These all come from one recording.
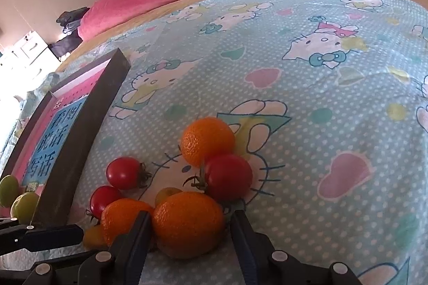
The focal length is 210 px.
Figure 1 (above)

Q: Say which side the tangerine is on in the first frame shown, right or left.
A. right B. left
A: B
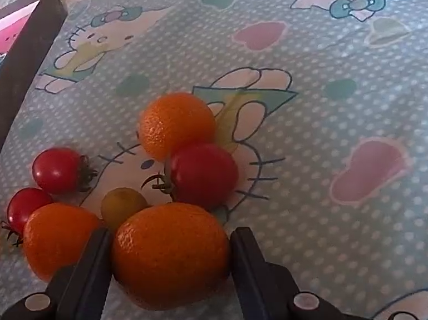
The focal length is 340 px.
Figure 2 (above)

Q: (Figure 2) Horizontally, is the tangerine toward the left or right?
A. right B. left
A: B
